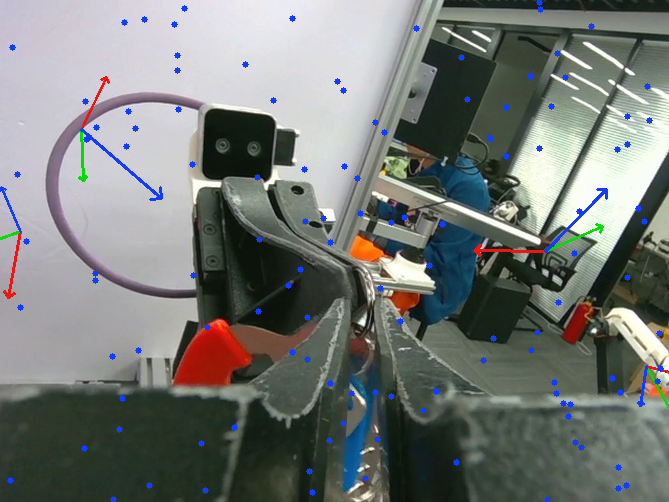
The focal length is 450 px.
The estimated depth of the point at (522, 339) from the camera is 344 cm.
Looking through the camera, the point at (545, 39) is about 449 cm away.
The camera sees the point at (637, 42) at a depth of 382 cm.
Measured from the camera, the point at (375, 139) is 78 cm away.
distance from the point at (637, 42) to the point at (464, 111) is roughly 413 cm
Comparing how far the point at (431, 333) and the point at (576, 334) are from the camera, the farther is the point at (576, 334).
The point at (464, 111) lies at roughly 90 cm from the camera.
